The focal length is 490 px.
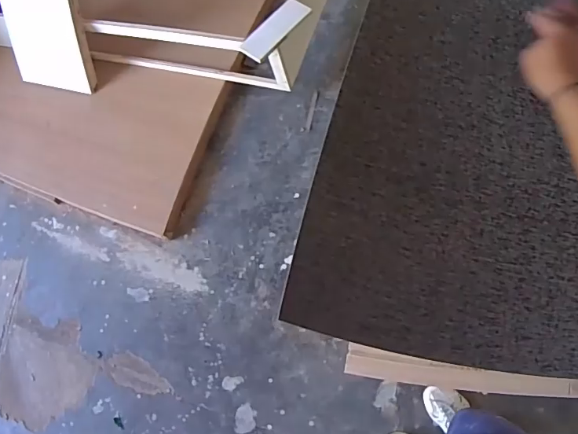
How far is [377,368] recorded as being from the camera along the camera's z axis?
1.426 feet

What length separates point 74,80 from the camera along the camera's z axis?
1.784m

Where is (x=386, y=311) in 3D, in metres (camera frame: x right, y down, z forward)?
(0.078, 0.079, 0.395)

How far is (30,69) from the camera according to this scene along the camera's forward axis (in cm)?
184.4

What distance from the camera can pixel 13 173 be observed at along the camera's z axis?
6.287 feet

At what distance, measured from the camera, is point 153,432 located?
1451 mm

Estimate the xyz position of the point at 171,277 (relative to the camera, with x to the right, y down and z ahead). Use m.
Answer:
(-0.401, 0.206, 1.605)

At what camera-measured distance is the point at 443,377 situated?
16.58 inches

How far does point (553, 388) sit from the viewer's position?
38.5cm

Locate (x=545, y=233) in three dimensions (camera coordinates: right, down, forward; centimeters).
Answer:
(24.6, 2.1, 42.4)

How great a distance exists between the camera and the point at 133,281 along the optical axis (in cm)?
162.0

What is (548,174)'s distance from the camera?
445 mm

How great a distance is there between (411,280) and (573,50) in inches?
12.34
